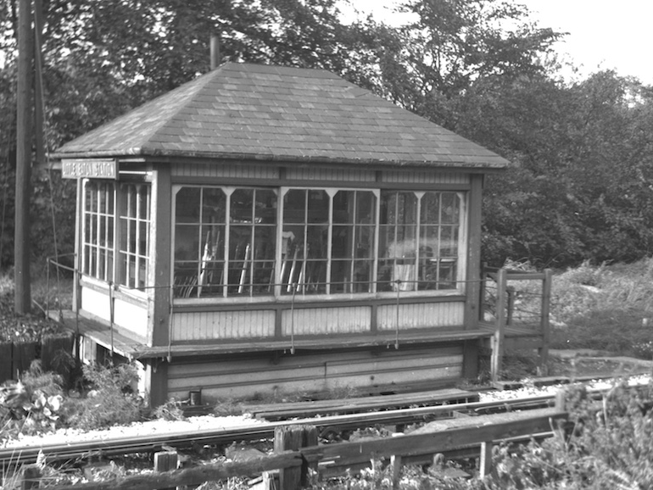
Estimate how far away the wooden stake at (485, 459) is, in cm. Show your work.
Edge pixels: (486, 441), (484, 478)
True span: about 26.7 cm
Span in the image = sqrt((486 - 484)^2 + (478 - 441)^2) = 37 px
Focal length: about 890 px
Depth = focal length * true span / span in the image = 890 * 26.7 / 37 = 642.2 cm
